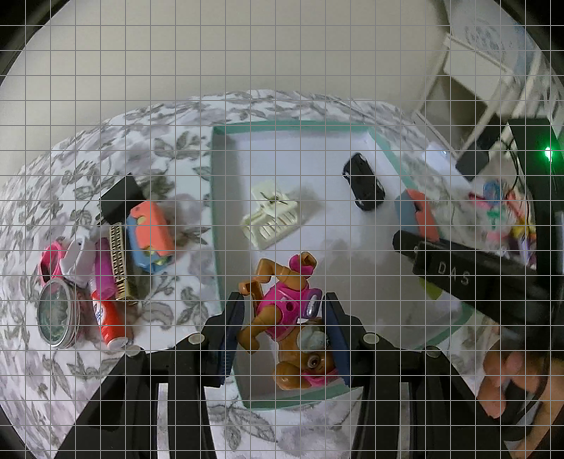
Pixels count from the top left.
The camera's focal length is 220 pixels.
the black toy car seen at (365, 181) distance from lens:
22 centimeters
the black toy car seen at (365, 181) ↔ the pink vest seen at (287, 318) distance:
18 centimeters
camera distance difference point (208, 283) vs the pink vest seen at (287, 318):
7 centimeters
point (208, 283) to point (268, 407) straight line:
11 centimeters
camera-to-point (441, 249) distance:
9 centimeters
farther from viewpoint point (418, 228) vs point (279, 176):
Point (279, 176)
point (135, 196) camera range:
18 centimeters
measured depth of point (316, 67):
34 centimeters
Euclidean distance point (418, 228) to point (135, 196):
27 centimeters
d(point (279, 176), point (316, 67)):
32 centimeters
